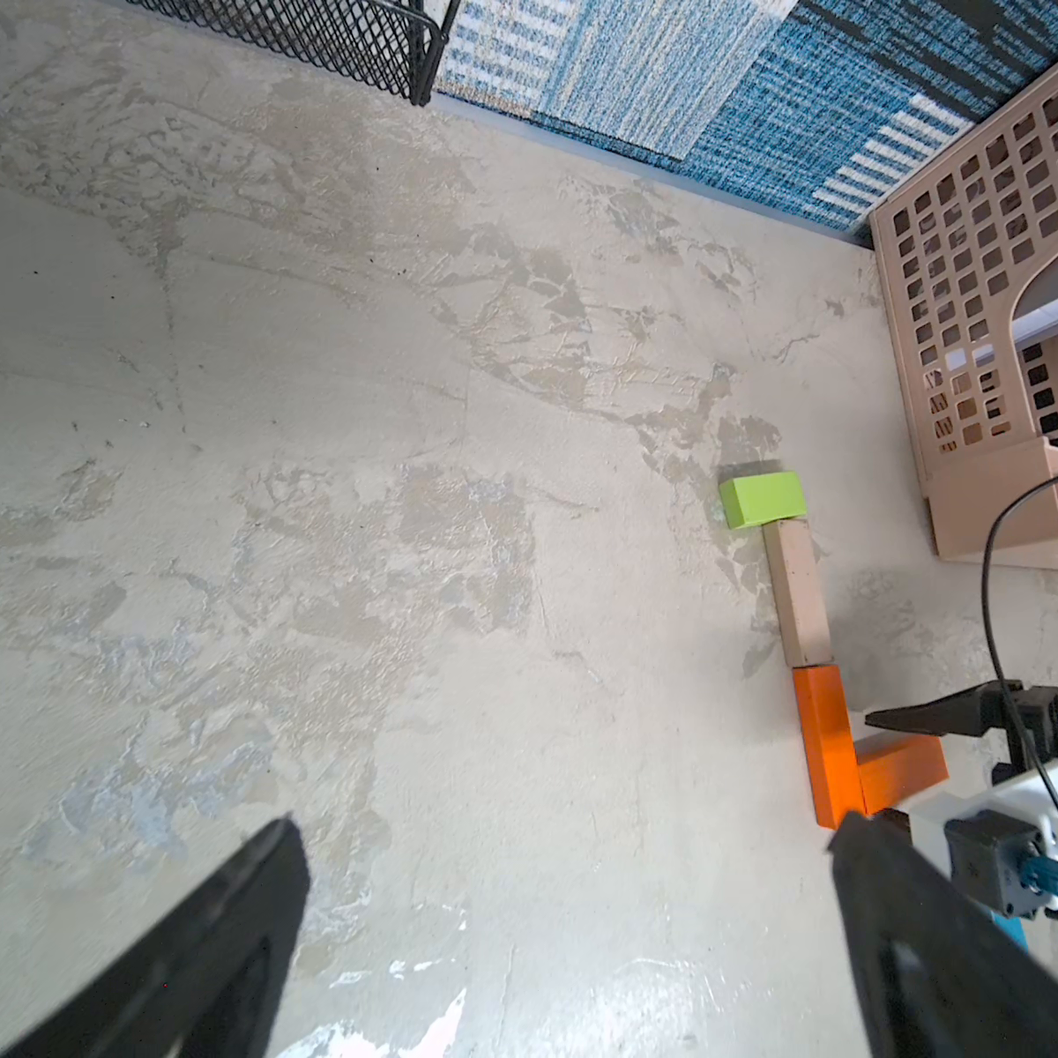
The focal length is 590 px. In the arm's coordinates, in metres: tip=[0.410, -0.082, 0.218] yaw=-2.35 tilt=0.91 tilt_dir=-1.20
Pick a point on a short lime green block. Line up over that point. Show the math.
Short lime green block: at (762, 497)
Going straight down, the gripper lands at: (383, 781)
Gap right in the image: about 0.217 m
Gap up in the image: about 0.155 m
Image right, in the arm's axes = (cos(yaw), sin(yaw)) = (cos(-2.35), sin(-2.35)) = (-0.703, -0.711)
Image up, in the arm's axes = (-sin(yaw), cos(yaw)) = (0.711, -0.703)
Move = gap right * image right + gap up * image up = 0.217 * (-0.703, -0.711) + 0.155 * (0.711, -0.703) = (-0.042, -0.263) m
Goal = tip + move = (0.410, -0.082) + (-0.042, -0.263) = (0.368, -0.345) m
Distance to move = sqrt((-0.042)^2 + (-0.263)^2) = 0.266 m
Lined up before moving (within 0.02 m)? 0.266 >= 0.02, so no
